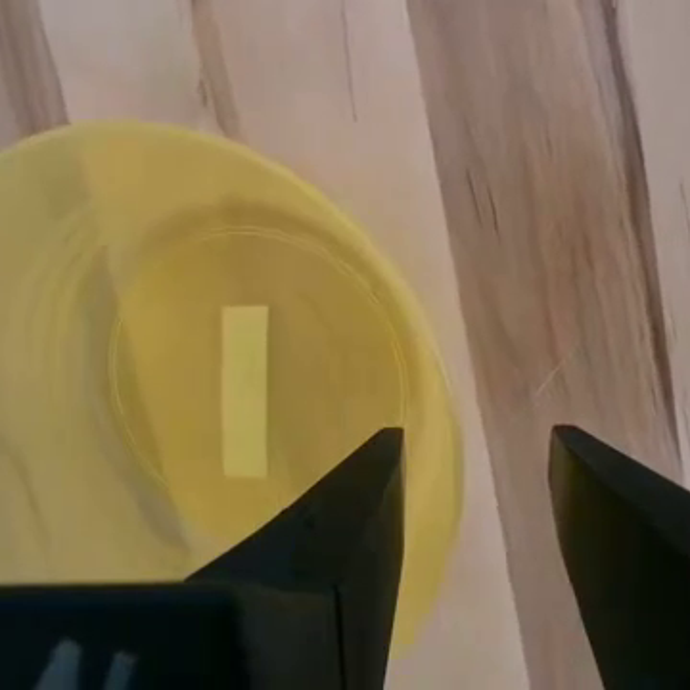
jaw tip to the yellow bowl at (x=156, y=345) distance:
96 mm
